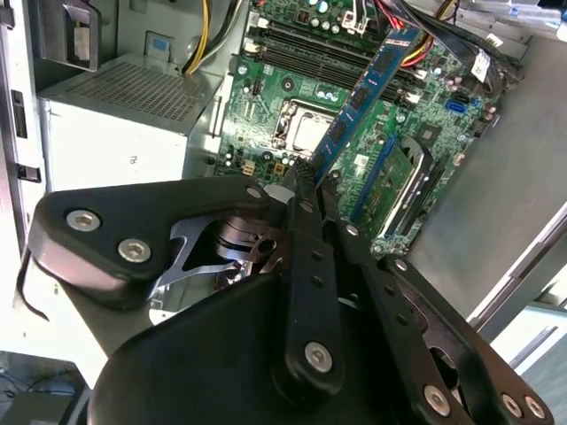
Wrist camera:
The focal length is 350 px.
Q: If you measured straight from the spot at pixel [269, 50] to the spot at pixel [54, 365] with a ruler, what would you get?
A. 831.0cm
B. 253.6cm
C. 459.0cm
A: B. 253.6cm
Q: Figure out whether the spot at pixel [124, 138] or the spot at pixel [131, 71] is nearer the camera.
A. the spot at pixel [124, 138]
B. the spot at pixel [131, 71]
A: A. the spot at pixel [124, 138]
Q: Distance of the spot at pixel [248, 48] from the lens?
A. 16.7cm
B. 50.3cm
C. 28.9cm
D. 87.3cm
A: C. 28.9cm
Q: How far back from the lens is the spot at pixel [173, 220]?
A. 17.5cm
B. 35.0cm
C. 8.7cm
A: C. 8.7cm
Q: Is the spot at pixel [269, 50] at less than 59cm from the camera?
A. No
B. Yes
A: B. Yes
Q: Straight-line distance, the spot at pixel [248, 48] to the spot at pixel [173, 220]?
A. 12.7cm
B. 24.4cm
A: B. 24.4cm
